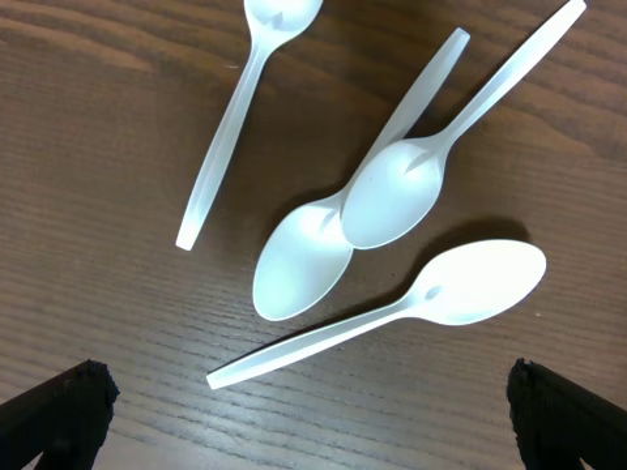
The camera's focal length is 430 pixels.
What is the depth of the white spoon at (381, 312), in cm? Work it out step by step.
True span ≈ 15.9 cm
Edge pixels: (225, 365), (545, 258)
Span in pixels = √((545 - 225)² + (365 - 258)²) = 337 px
Distance = focal length × true span / span in pixels = 430 × 15.9 / 337 = 20.3 cm
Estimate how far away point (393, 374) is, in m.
0.209
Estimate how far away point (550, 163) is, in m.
0.209
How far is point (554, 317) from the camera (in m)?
0.210
